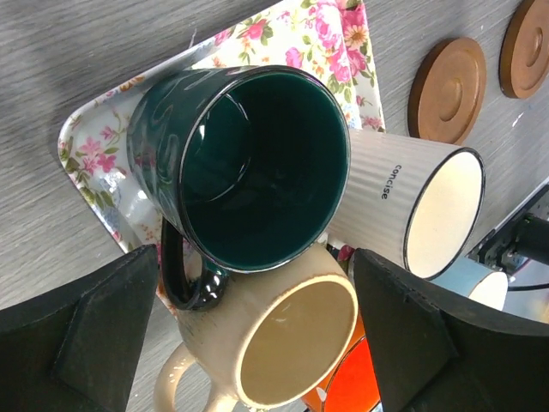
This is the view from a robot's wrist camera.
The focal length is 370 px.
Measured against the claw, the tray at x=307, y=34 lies right.
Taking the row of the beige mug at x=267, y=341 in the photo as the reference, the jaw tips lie above it.
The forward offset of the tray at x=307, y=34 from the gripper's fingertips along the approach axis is 16 centimeters.
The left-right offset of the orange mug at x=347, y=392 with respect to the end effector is 6 centimeters right.
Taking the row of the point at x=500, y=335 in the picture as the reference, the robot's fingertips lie above it.
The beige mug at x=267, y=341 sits 12 centimeters from the gripper's fingertips.
